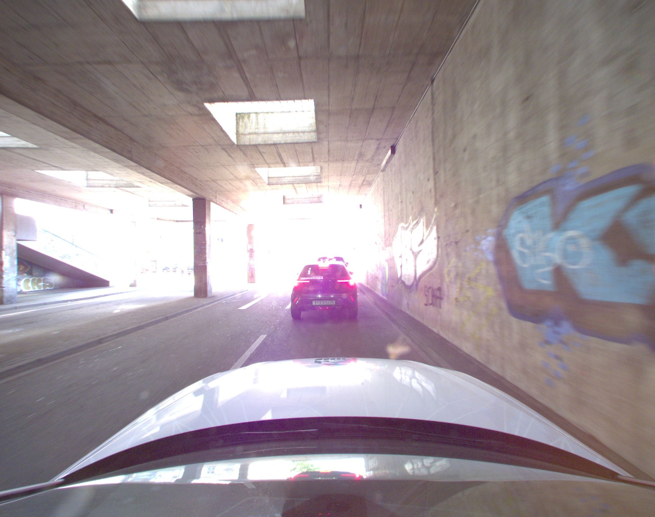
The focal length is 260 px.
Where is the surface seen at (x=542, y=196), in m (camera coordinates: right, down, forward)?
(2.09, -0.59, 2.47)

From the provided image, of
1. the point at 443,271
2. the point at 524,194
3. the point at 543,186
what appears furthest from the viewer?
the point at 443,271

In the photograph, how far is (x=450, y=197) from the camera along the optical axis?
14.2ft

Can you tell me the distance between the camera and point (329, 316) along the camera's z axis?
6.45m

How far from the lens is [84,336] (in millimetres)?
5209

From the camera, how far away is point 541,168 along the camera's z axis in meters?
2.48

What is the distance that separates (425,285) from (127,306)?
1054 cm

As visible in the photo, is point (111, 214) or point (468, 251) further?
point (111, 214)

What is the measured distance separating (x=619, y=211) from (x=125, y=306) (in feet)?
41.4

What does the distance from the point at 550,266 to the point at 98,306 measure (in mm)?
13375

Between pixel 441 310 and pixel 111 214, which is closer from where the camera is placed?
pixel 441 310

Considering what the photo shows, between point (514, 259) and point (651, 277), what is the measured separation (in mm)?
1256

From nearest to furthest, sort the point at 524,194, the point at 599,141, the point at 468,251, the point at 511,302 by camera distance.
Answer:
1. the point at 599,141
2. the point at 524,194
3. the point at 511,302
4. the point at 468,251

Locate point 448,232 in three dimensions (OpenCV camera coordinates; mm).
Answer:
(2088, -444, 4418)

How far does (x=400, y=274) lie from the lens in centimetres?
740

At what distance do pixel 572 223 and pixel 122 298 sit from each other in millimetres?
16511

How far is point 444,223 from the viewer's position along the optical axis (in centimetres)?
458

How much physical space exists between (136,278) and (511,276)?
2147 centimetres

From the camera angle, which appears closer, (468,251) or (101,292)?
(468,251)

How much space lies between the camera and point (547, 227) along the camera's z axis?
2416mm

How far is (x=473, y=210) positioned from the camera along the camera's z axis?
3633mm

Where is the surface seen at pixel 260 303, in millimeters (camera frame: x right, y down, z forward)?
(-2443, 1649, 9562)

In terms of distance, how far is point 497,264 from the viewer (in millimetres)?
3142
